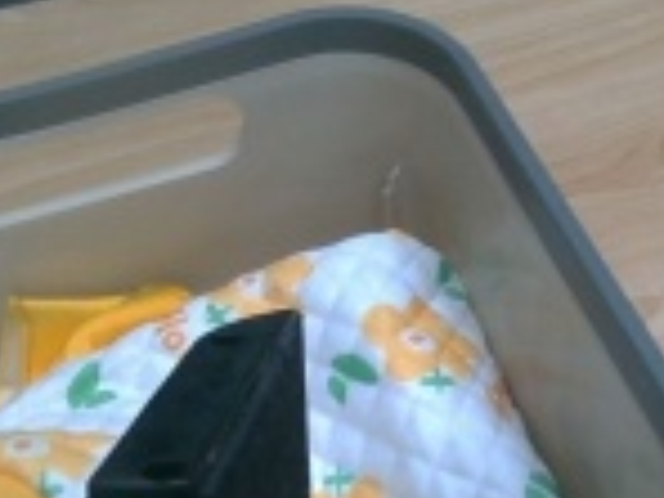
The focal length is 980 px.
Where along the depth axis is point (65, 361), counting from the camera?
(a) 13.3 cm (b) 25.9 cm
(b)
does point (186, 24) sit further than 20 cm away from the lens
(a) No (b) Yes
(b)
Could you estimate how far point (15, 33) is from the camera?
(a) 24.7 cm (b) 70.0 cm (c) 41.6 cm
(c)
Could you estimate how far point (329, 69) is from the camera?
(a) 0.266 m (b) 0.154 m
(a)
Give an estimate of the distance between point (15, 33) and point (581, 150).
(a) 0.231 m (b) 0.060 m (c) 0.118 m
(a)
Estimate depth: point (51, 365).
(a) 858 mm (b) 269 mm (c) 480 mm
(b)
